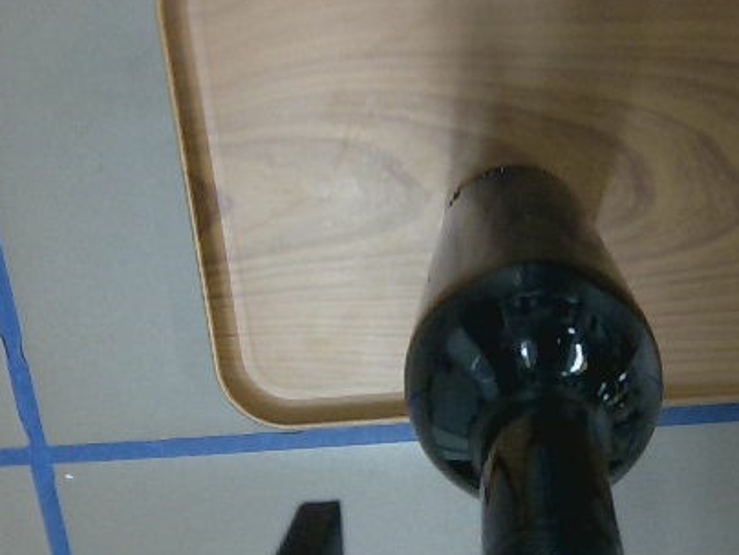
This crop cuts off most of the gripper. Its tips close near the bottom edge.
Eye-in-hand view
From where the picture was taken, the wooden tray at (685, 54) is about three hundred sixty-three millimetres away.
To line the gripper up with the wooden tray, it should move seventy-two millimetres right and one hundred nine millimetres up.
